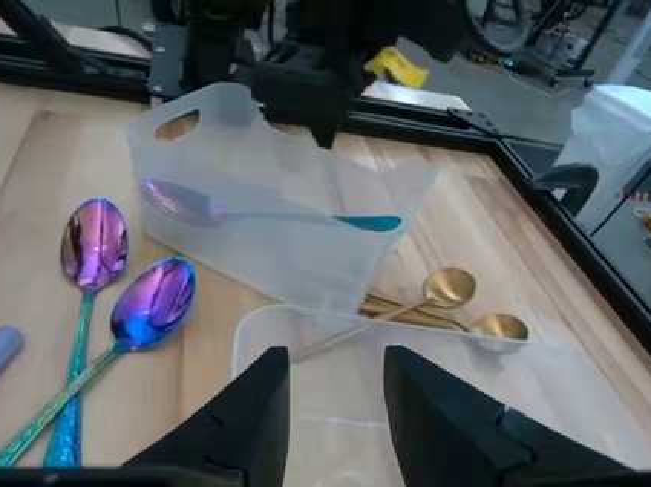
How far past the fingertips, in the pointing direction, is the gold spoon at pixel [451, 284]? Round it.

Close to 27 cm.

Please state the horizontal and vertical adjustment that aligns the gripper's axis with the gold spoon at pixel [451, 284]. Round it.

The in-plane displacement from the gripper axis to the gold spoon at pixel [451, 284] amounts to 11 cm to the right and 9 cm down.

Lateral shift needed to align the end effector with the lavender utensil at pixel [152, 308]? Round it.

Roughly 10 cm to the left for the lavender utensil at pixel [152, 308].

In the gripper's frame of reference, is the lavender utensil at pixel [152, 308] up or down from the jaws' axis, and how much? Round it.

The TCP, moving up or down in gripper coordinates to center on the lavender utensil at pixel [152, 308], needs to go 7 cm down.

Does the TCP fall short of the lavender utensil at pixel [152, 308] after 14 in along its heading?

no

